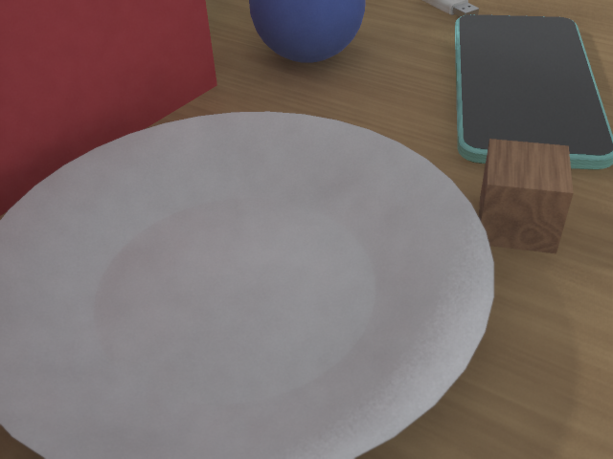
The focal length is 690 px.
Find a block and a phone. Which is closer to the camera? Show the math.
Block: at (525, 194), depth ≈ 26.7 cm
Phone: at (528, 88), depth ≈ 36.6 cm
Depths: 26.7 < 36.6
Closer to the camera: block
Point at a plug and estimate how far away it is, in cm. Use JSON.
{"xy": [454, 7], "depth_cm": 44.9}
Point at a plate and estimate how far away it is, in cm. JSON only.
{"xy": [237, 293], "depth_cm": 26.8}
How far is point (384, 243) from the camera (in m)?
0.281
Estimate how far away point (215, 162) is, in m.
0.320
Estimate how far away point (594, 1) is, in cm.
46.3
